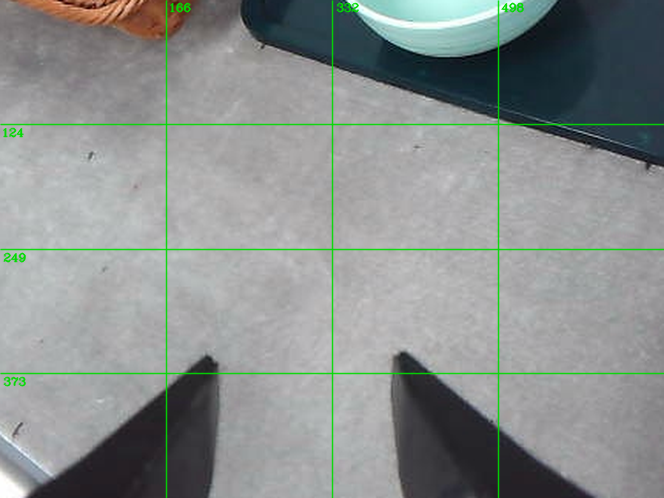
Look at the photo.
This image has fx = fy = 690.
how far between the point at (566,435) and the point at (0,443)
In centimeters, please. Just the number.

27.5

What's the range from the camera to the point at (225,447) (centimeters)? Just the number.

32.0

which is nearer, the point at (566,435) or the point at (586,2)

point at (566,435)

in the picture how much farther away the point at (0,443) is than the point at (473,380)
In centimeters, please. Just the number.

6.0

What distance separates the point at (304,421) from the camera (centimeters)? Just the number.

31.4

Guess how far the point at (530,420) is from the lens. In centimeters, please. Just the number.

28.7

